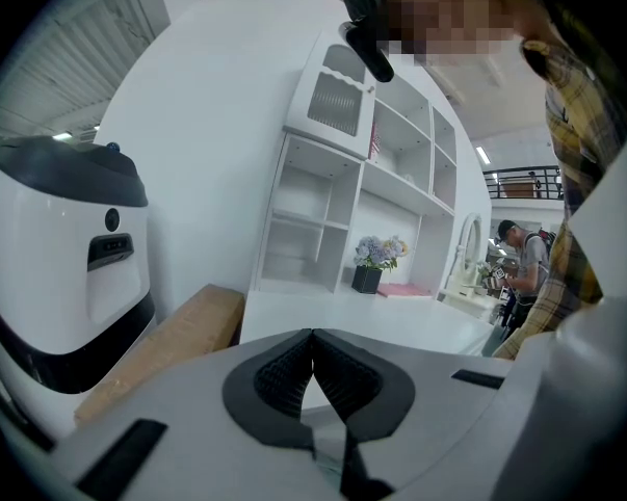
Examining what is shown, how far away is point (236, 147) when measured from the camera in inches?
22.03

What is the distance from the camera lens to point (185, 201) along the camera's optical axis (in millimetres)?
533

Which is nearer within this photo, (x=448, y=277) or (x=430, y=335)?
(x=430, y=335)

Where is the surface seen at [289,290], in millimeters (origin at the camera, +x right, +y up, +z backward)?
(-78, -132, -501)

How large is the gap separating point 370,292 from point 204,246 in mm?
751

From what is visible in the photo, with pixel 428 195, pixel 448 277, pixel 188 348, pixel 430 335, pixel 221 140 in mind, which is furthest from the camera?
pixel 448 277

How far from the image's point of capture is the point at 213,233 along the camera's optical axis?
1.932 ft

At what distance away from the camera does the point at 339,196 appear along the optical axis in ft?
2.04

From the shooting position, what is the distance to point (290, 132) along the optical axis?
0.41m

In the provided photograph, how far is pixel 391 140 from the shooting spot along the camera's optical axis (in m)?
0.71

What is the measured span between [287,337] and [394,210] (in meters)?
0.97

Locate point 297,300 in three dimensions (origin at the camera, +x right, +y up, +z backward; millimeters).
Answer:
(-45, -147, -443)

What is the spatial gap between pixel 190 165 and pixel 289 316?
0.72 meters

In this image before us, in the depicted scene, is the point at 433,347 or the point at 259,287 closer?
the point at 433,347

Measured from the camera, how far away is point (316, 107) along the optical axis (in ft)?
1.34

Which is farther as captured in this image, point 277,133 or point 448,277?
point 448,277

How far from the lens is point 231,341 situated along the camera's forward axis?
1.248 feet

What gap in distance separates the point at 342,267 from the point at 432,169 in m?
0.67

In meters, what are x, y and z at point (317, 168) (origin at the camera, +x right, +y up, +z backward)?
(0.019, 0.345, -0.619)

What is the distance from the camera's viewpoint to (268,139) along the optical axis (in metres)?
0.59

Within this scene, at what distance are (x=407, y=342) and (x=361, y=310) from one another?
17.6 cm

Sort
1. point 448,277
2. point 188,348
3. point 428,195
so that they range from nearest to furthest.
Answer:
1. point 188,348
2. point 428,195
3. point 448,277

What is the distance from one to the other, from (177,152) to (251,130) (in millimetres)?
343
